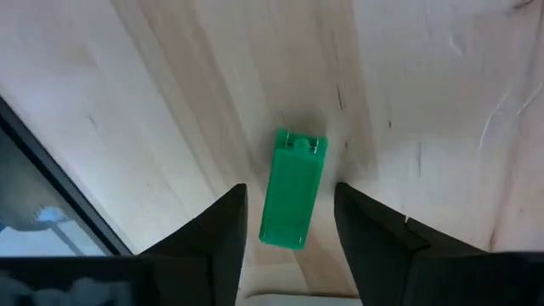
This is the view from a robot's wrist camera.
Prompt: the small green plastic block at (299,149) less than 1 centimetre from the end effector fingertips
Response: no

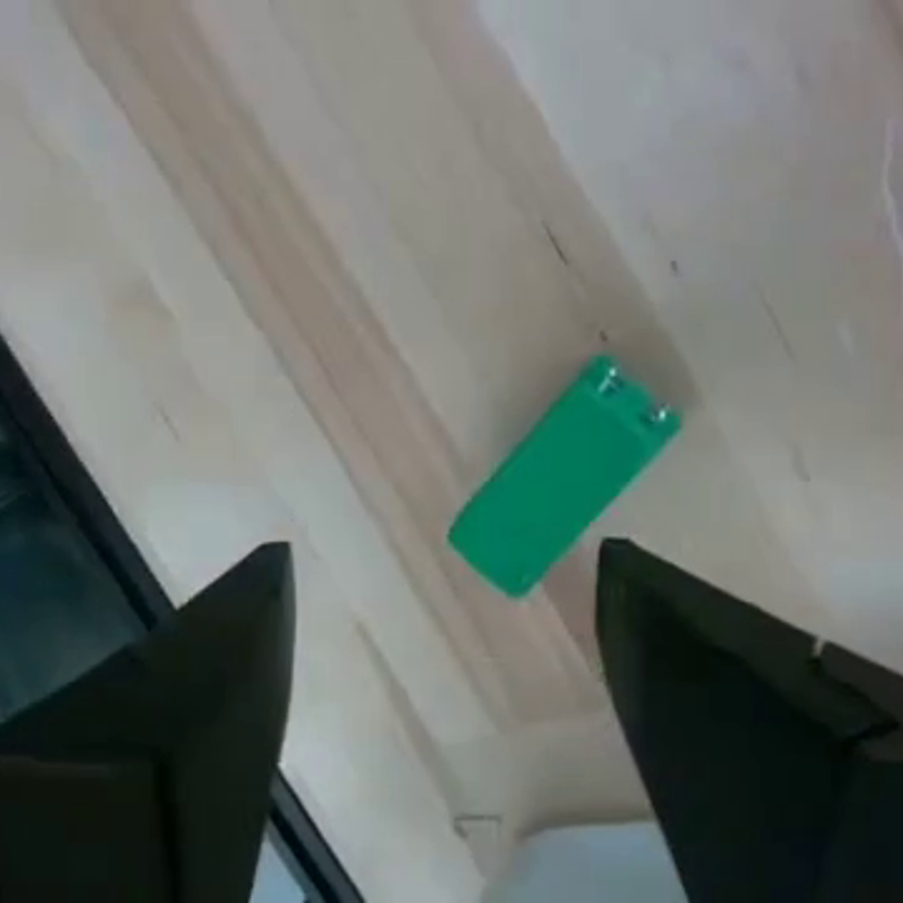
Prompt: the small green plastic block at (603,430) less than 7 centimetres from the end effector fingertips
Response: yes

